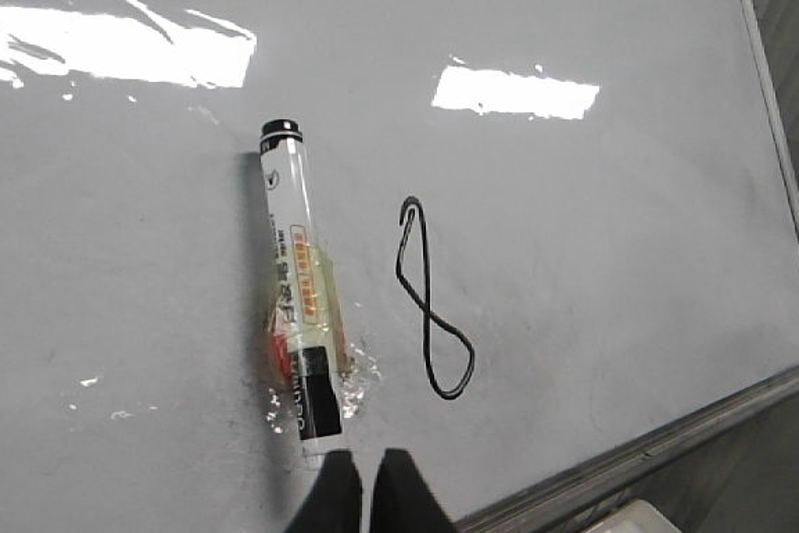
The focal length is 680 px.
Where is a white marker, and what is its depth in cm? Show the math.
Location: (307, 299)
Edge pixels: (276, 121), (329, 435)
Apparent size = √((329 − 276)² + (435 − 121)²) = 318 px
Actual size ≈ 10.8 cm
Distance = focal length × actual size / apparent size = 680 × 10.8 / 318 = 23.1 cm
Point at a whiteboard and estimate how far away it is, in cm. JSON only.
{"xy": [113, 479], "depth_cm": 19.6}
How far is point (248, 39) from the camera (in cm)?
25.0
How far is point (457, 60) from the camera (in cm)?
32.6
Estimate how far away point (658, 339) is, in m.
0.41
